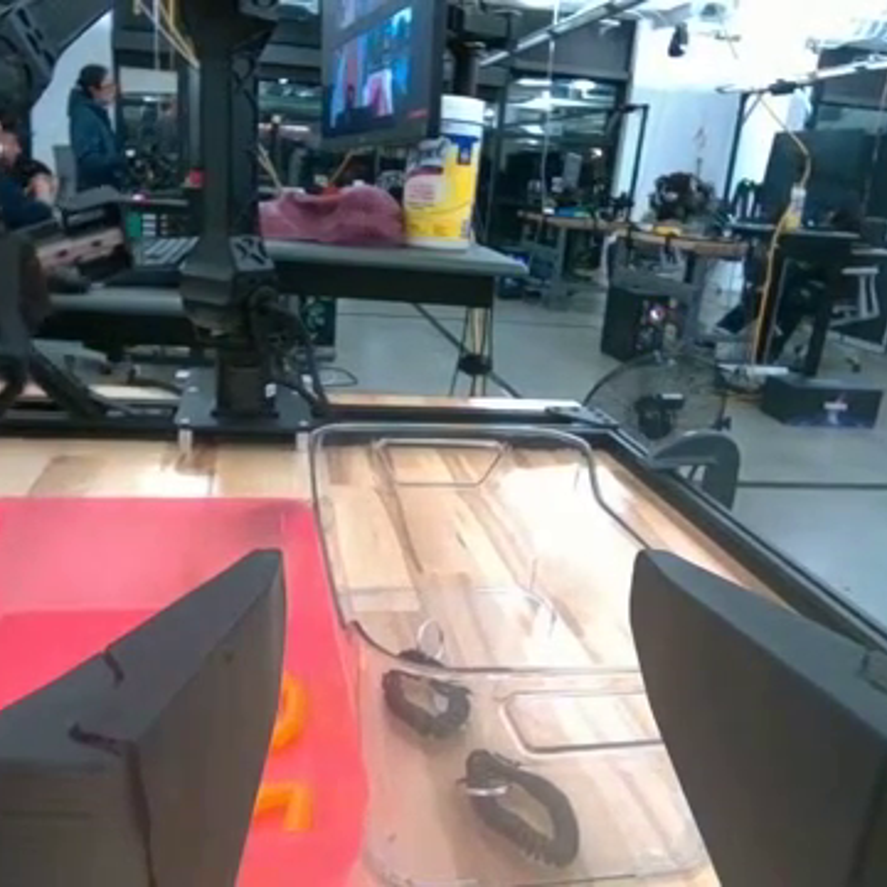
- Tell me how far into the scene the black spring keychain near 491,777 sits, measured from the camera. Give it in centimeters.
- Approx. 35.8 centimeters.
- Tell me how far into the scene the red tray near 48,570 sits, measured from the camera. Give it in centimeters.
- Approx. 44.3 centimeters.
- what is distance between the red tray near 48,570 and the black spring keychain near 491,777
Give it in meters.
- Approx. 0.264 meters.
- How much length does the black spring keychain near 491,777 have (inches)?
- Approx. 2.3 inches.
